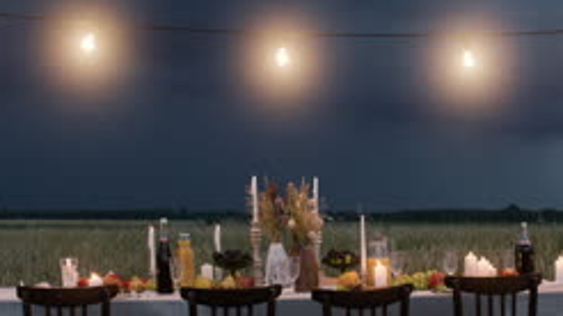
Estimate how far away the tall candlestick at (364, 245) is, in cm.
411.1
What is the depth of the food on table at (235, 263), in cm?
384.0
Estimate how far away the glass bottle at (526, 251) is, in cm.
407.0
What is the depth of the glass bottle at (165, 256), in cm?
388.2
